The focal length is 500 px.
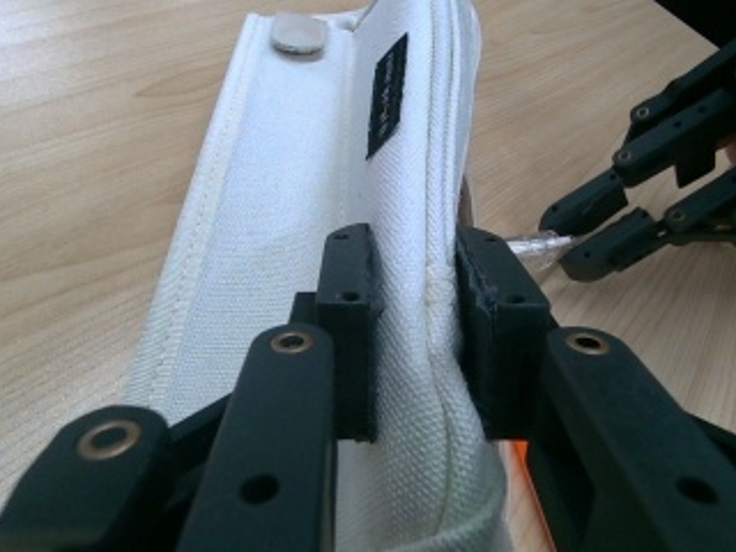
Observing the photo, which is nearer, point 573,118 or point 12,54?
point 12,54

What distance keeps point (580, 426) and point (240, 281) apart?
135mm

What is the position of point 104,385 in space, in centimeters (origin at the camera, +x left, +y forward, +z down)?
(7.9, 15.2, 3.3)

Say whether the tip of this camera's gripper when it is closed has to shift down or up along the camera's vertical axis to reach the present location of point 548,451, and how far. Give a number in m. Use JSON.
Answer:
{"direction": "down", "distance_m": 0.025}

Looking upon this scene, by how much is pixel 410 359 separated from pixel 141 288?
117 mm

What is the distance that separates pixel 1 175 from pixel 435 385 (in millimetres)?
175

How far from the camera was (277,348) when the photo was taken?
7.6 centimetres

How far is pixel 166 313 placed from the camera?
0.164m

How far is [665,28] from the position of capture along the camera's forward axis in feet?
1.413

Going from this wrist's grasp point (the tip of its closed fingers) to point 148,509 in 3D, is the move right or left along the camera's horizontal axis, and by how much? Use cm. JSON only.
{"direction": "left", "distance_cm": 3.7}

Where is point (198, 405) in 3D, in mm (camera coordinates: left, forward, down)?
(49, 147, 38)

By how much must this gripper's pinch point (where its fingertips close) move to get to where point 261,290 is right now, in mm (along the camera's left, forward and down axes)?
(50, 64, 3)

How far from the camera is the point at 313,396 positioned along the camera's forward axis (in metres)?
0.065

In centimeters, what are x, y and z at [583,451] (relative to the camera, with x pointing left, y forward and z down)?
(-2.7, 6.1, 2.2)

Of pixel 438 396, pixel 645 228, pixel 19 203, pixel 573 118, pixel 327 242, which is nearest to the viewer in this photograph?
pixel 438 396

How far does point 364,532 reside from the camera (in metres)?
0.089

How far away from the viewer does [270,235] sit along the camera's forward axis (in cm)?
18.7

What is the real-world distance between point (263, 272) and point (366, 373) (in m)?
0.101

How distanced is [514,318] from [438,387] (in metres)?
0.019

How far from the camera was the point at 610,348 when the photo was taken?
2.88 inches

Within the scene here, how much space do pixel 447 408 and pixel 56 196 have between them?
6.44 inches

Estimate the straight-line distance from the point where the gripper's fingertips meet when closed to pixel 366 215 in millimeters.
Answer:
31

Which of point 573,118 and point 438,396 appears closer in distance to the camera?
point 438,396

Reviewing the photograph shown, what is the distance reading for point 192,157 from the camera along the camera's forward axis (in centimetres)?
20.6

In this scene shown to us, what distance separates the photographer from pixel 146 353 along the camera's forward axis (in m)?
0.156

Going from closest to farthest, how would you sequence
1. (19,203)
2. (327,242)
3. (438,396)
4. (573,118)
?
(438,396) → (327,242) → (19,203) → (573,118)
